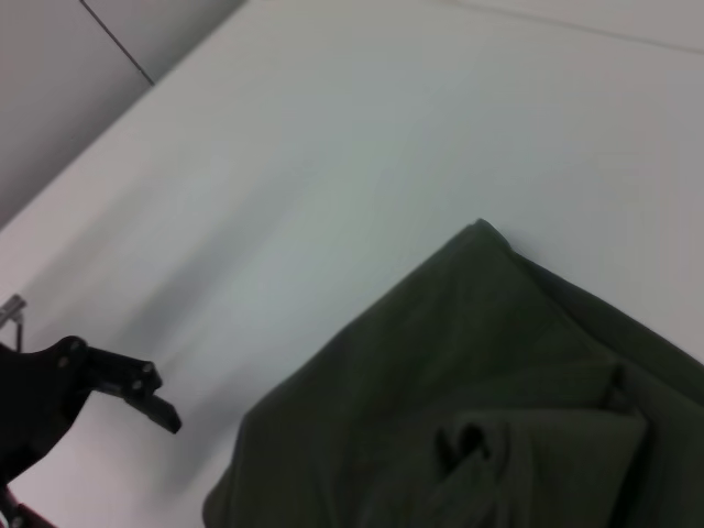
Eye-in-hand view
Looking at this photo, what's the depth of the point at (455,491) (millimeters)? Number only.
Answer:
308
Looking at this photo, what's the depth of the point at (343,195) (millimeters)? Number only.
Answer:
503
Looking at this photo, what's the depth of the point at (154,244) (millimeters)? Number only.
Answer:
572
Looking at this photo, what's the depth of the point at (74,238) (millimeters)? Number only.
Answer:
631
Looking at this photo, what's the depth of the point at (625,495) (millimeters)? Number only.
Answer:
297
Looking at this photo, what's the depth of the point at (575,183) (millimeters)? Number only.
Answer:
415
The point at (74,238) is how far from the point at (455,491) (millimeters)? Number only.
Answer:
467
I'd like the distance from the camera to the point at (677,20). I need it in millimeters. Number only.
Answer:
452
